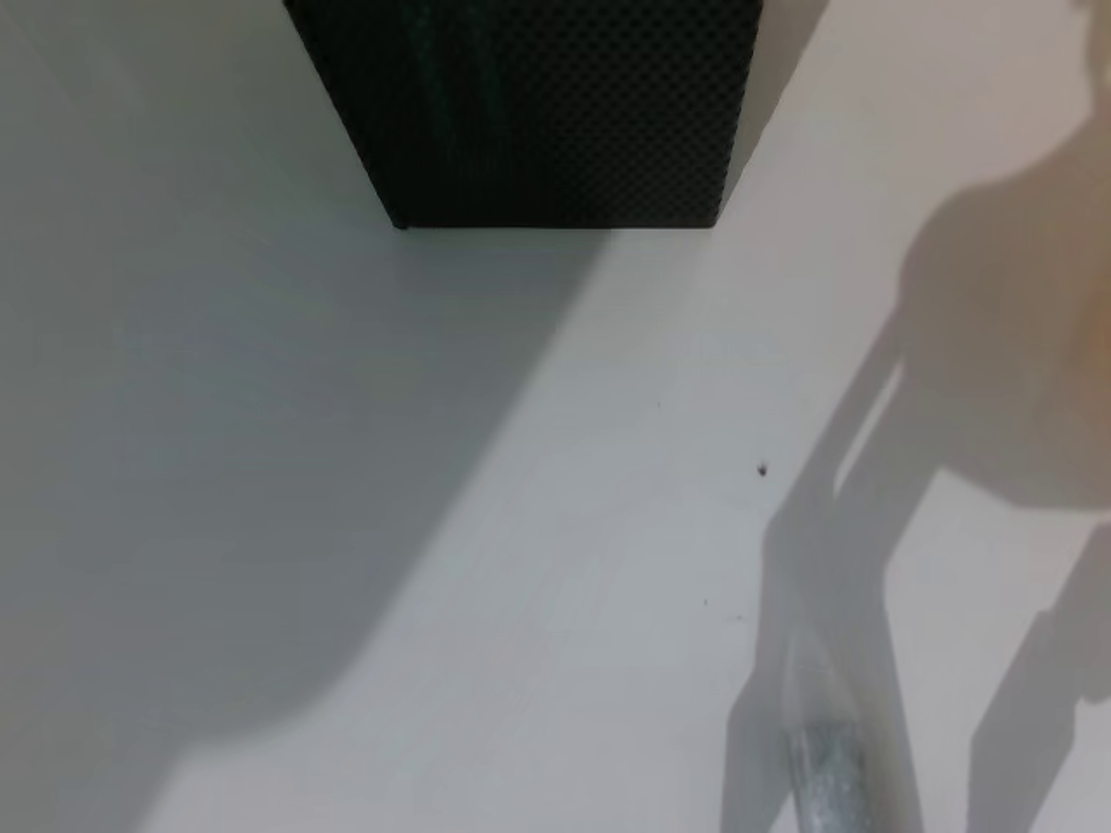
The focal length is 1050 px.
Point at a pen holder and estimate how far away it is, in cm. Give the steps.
Position in the image: (519, 104)
Endpoints: (339, 114), (738, 114)
Size in the image = 738 - 339 = 399 px
Real size ~ 7.0 cm
Distance = focal length * real size / size in the image = 1050 * 7.0 / 399 = 18.4 cm
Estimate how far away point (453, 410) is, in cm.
22.2
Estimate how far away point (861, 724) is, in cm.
20.1
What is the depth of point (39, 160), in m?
0.242
